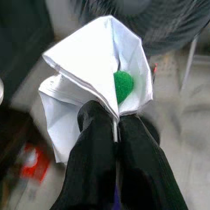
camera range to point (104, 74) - 8.7 cm
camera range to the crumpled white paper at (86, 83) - 8.2 cm
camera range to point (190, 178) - 74.5 cm
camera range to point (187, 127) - 87.0 cm
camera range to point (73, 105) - 11.4 cm
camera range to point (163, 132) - 85.9 cm
